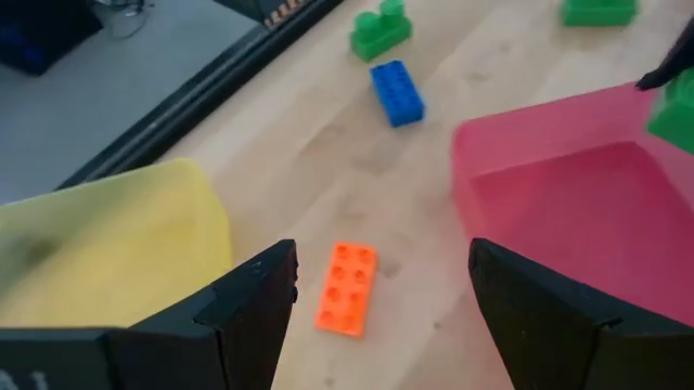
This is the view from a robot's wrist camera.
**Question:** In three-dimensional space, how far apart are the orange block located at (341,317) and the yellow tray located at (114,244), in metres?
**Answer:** Somewhere around 0.217 m.

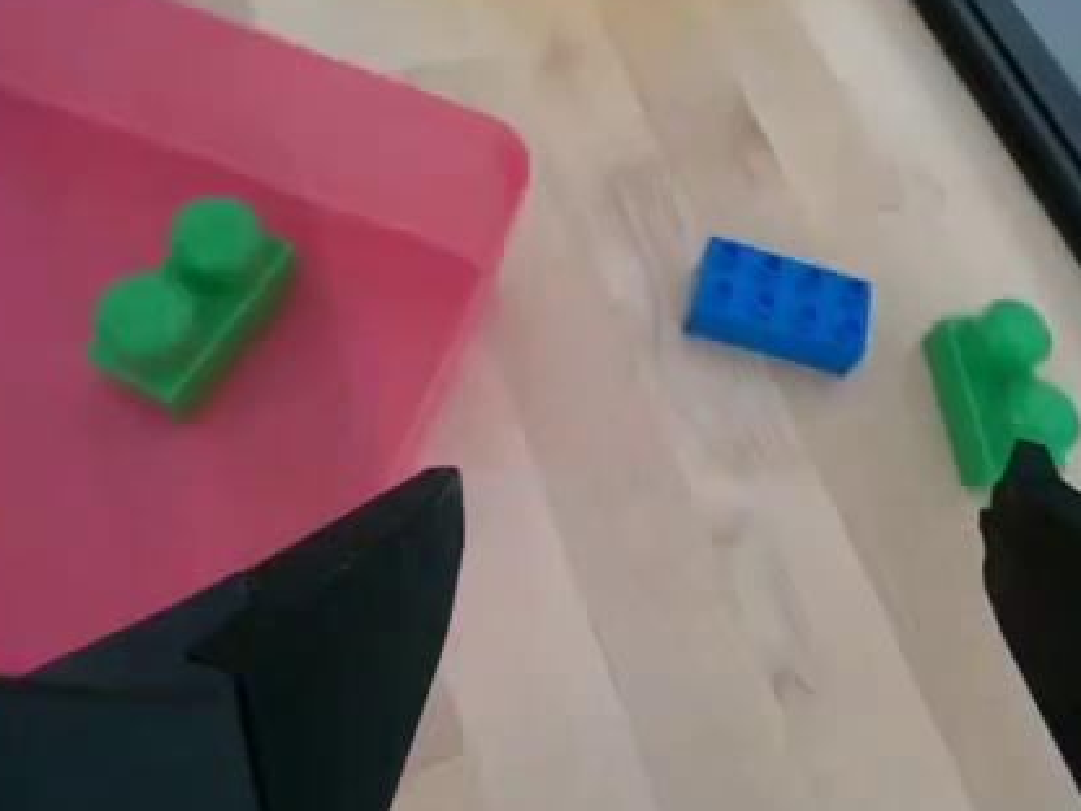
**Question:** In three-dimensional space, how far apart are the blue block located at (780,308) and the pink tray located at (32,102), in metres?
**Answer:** Somewhere around 0.279 m.

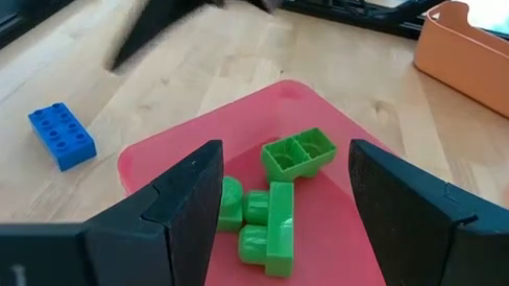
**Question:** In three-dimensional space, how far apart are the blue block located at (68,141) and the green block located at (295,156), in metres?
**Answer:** Somewhere around 0.197 m.

